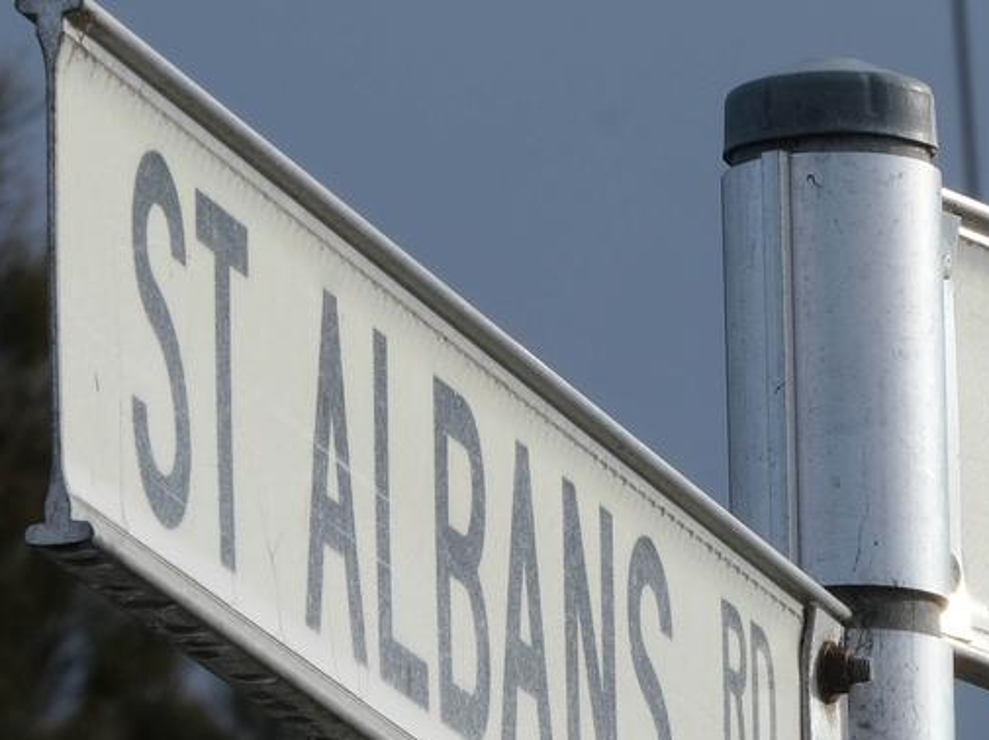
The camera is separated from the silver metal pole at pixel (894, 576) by 1.86 m.
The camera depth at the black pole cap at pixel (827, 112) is 1.89 m.
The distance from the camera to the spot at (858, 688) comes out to 1.85 m.
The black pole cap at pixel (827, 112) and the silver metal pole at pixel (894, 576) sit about 0.15 m from each other.
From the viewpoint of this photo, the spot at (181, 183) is 1.59 m away.
